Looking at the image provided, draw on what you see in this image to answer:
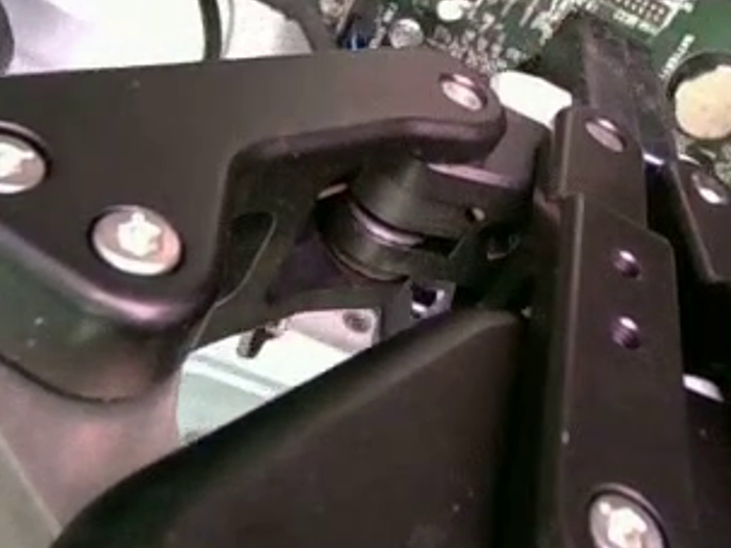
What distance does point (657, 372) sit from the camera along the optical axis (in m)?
0.08

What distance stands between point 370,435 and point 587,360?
19mm

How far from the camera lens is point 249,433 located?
0.07 metres

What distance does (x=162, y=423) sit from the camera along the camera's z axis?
7.9 cm

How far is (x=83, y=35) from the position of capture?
0.25m

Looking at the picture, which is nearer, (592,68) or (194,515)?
(194,515)

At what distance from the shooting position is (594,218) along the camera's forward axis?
0.327 feet

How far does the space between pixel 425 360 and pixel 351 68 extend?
42 mm

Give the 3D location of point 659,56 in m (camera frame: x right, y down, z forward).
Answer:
(0.068, -0.050, 0.213)

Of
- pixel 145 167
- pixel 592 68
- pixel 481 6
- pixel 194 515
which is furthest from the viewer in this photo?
pixel 481 6

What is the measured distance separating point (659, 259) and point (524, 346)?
2.0 centimetres

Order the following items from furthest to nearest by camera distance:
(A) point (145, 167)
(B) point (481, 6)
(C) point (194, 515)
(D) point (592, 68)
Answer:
(B) point (481, 6) > (D) point (592, 68) > (A) point (145, 167) > (C) point (194, 515)

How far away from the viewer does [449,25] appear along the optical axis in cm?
21.7

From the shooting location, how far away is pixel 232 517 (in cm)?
6.5

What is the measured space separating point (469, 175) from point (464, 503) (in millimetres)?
49

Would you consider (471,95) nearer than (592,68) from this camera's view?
Yes

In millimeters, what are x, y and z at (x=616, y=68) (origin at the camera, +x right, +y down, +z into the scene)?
(40, -33, 149)

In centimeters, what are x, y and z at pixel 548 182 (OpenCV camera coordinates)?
(2.1, -1.1, 11.1)

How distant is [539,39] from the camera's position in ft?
0.71

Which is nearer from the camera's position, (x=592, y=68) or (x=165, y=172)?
(x=165, y=172)

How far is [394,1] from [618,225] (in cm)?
13.0

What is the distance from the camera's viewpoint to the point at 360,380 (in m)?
0.08
